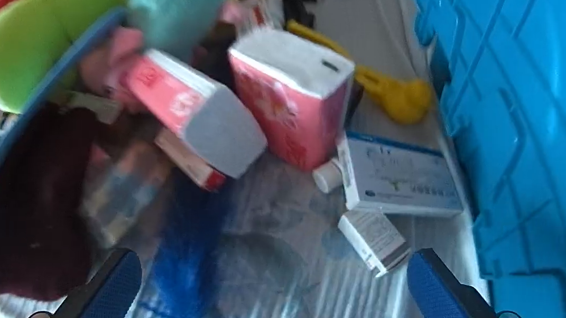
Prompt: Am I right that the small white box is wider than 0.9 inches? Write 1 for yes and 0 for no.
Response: 1

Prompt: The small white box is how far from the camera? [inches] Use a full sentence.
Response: The small white box lies at roughly 9.4 inches from the camera.

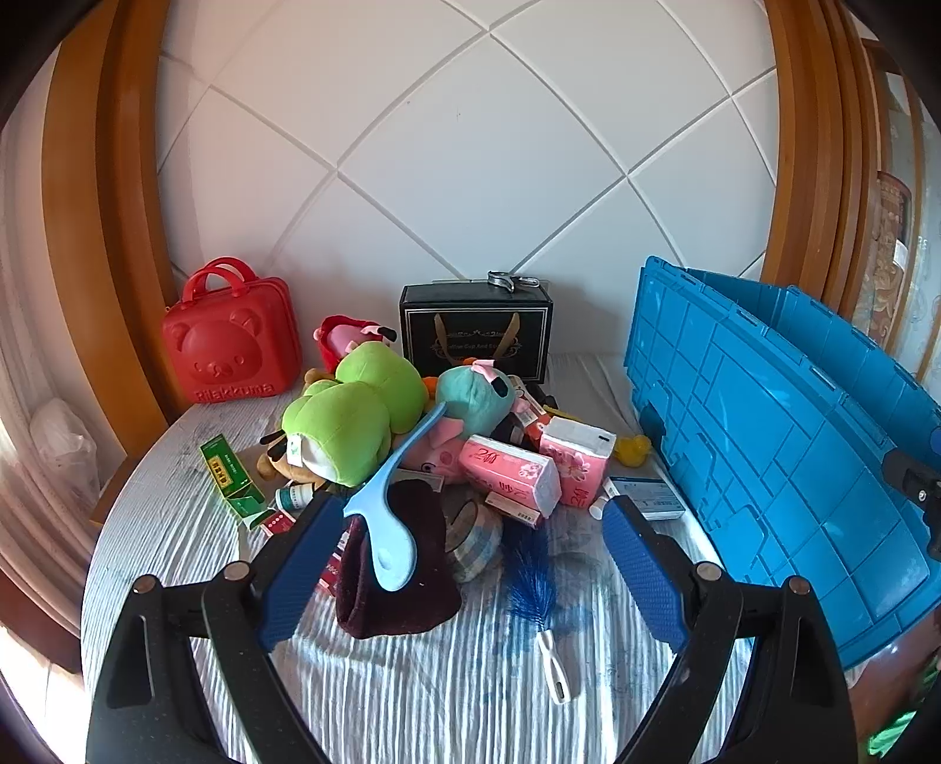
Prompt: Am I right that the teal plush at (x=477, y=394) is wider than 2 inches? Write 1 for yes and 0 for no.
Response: 1

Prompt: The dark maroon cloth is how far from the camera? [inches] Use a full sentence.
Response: The dark maroon cloth lies at roughly 11.7 inches from the camera.

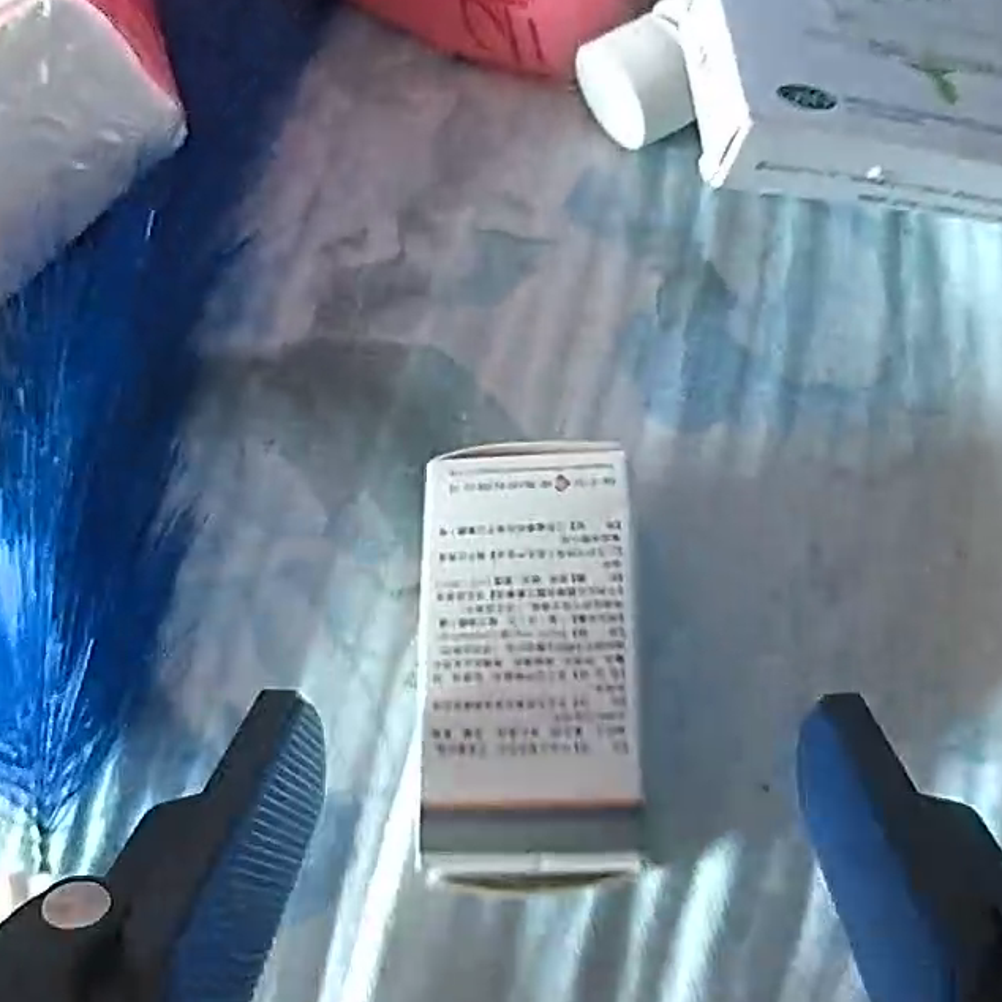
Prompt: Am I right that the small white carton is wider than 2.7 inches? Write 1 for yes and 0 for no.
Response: 0

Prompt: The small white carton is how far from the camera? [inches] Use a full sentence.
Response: The small white carton lies at roughly 4.9 inches from the camera.

